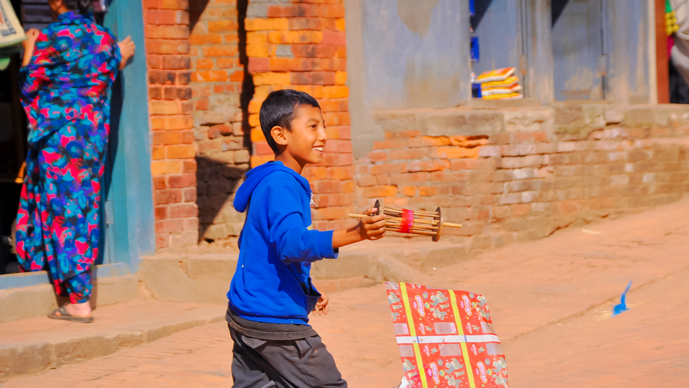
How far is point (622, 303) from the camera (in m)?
13.20
